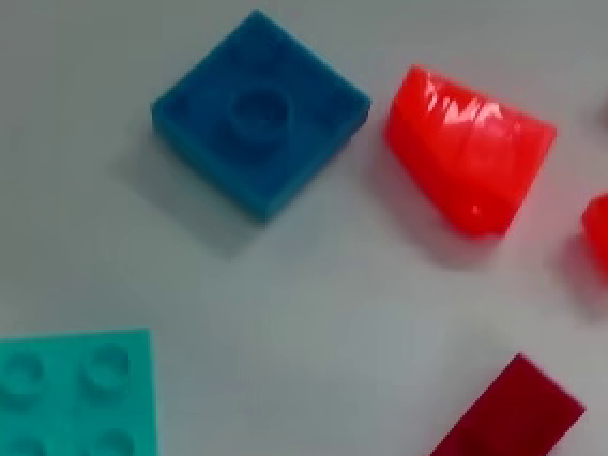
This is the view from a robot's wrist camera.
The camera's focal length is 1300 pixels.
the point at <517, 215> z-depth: 26.6 cm
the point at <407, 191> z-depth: 26.6 cm
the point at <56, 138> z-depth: 26.5 cm
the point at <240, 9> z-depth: 28.1 cm
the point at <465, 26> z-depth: 28.3 cm
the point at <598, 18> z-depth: 28.6 cm
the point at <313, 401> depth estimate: 24.7 cm
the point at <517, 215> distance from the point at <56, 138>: 9.5 cm
